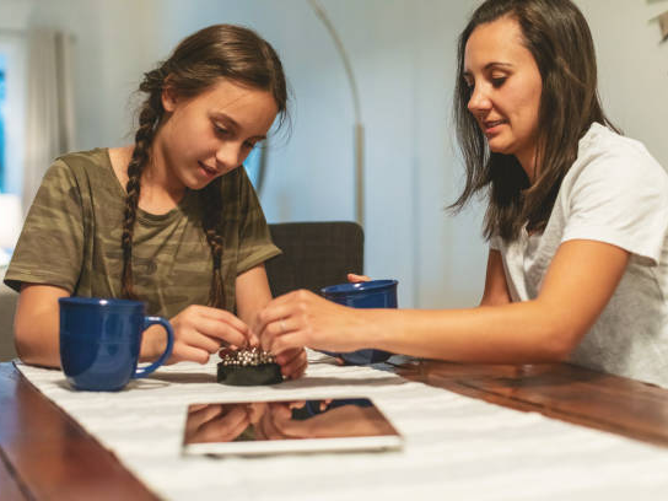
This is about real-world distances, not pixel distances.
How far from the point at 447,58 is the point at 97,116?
4077 millimetres

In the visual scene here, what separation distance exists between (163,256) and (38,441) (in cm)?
77

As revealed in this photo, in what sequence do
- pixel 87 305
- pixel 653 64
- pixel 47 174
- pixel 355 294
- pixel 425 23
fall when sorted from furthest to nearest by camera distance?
pixel 425 23
pixel 653 64
pixel 47 174
pixel 355 294
pixel 87 305

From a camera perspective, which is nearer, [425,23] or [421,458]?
[421,458]

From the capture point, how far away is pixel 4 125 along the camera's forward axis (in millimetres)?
6063

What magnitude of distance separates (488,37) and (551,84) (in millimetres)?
132

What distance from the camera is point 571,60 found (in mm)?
1182

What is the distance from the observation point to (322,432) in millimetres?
609

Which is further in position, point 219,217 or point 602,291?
point 219,217

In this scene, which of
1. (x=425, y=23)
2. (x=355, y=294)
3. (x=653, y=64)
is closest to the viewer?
(x=355, y=294)

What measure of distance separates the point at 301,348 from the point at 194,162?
509 mm

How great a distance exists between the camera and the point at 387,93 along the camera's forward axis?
3.17 metres

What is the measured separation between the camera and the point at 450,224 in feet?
9.16

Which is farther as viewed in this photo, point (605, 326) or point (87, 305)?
point (605, 326)

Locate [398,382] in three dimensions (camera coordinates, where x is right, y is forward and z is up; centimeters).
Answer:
(8, 89, -16)

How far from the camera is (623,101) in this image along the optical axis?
6.56 ft

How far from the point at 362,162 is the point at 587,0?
134cm

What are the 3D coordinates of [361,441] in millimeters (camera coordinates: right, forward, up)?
(22, 573, -150)

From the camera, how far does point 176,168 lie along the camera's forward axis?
135 centimetres

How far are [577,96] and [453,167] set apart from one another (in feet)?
5.13

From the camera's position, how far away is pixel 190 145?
1.29 m

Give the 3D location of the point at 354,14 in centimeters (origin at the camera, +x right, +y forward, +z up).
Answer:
(10, 344, 112)

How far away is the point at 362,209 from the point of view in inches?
126
